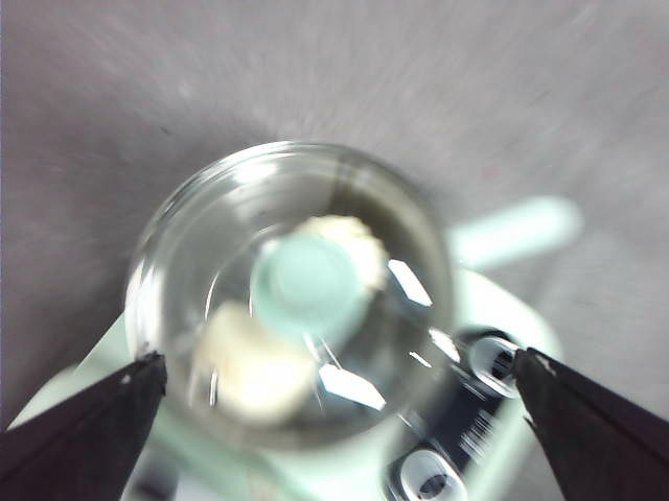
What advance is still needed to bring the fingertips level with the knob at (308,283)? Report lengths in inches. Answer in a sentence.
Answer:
To be level with the knob at (308,283), the gripper must still advance 2.5 in.
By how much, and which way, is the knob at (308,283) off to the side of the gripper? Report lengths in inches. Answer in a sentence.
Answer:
The TCP must translate sideways to align with the knob at (308,283), by 0.6 in to the left.
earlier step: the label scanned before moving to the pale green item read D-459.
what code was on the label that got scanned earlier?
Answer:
the label read D-459.
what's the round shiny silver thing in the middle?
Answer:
it looks like a metal bowl or pan.
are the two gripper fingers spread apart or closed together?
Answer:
spread apart
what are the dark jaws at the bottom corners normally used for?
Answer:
they're used for grabbing and holding objects.
